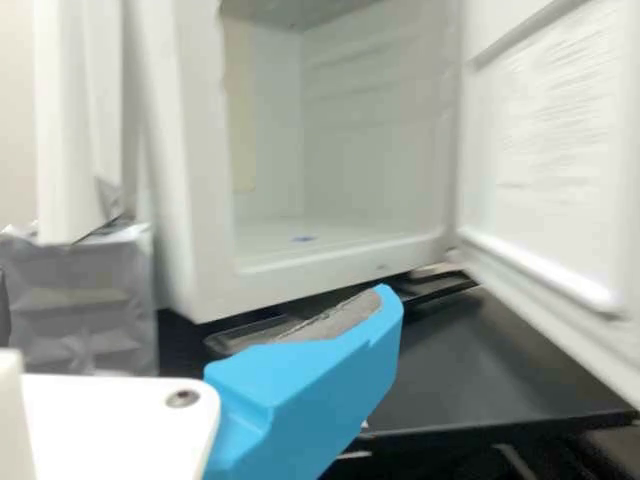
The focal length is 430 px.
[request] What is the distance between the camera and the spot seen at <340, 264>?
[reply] 16.4 in
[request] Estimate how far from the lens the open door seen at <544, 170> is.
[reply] 12.0 in
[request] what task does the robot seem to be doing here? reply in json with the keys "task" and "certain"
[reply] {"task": "working at an open white appliance, maybe opening or closing its door or reaching inside", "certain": false}
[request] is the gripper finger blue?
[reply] yes, the gripper finger is bright blue with a grey pad on it.
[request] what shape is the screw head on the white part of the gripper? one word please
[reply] round
